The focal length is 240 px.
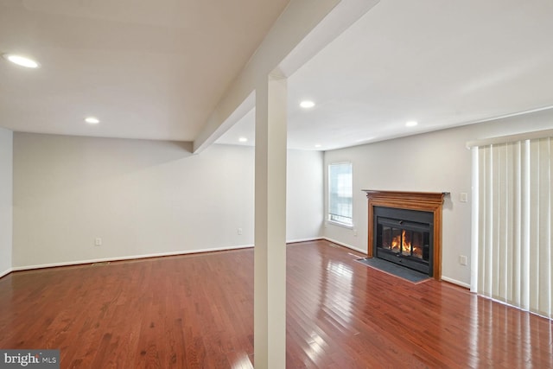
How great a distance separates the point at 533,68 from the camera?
1.72 meters

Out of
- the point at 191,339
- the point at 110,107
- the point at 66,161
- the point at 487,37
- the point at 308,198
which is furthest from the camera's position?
the point at 308,198

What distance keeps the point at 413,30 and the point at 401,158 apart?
11.5 ft

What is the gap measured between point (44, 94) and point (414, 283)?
507 centimetres

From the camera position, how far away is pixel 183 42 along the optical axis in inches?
56.7

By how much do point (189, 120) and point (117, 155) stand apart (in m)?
2.32

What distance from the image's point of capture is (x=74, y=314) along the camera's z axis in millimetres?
2699

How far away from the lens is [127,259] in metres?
4.62

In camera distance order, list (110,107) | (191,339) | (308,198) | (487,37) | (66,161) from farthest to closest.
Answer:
(308,198) → (66,161) → (110,107) → (191,339) → (487,37)

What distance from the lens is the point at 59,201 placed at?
423cm

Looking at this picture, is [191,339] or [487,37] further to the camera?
[191,339]

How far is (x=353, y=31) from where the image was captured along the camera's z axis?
128cm

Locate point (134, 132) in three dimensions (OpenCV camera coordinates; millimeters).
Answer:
(-2441, -890, 4082)

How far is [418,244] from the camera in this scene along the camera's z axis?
4.14m

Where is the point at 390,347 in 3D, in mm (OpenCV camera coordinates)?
(1027, 1476, 2148)

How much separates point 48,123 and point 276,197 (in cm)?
392

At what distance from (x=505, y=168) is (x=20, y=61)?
4.92 meters

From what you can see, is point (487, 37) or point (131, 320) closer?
point (487, 37)

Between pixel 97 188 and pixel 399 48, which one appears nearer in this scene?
pixel 399 48

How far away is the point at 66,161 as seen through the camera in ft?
14.0

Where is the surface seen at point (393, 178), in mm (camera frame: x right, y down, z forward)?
(2240, -116, 4547)

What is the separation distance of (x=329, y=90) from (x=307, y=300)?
8.21ft

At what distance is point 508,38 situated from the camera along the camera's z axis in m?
1.35
